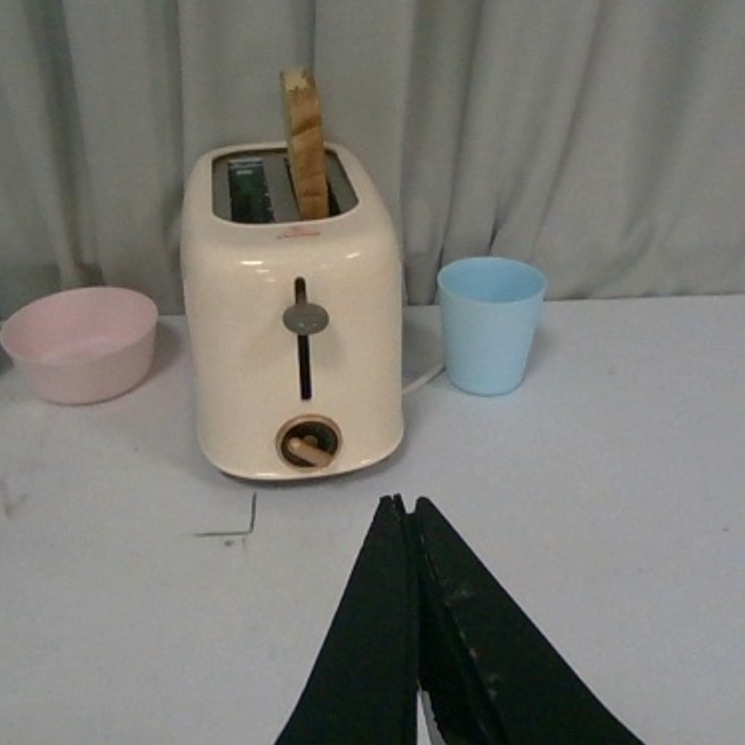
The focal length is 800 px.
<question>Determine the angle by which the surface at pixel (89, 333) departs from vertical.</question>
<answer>36 deg</answer>
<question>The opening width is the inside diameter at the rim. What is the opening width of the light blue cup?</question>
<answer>7.1 cm</answer>
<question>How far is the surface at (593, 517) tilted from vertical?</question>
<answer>90 deg</answer>
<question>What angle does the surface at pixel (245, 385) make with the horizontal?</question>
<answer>87 deg</answer>
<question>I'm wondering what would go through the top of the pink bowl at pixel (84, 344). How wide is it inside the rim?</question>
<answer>11.0 cm</answer>
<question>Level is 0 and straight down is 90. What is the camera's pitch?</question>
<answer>33 deg</answer>
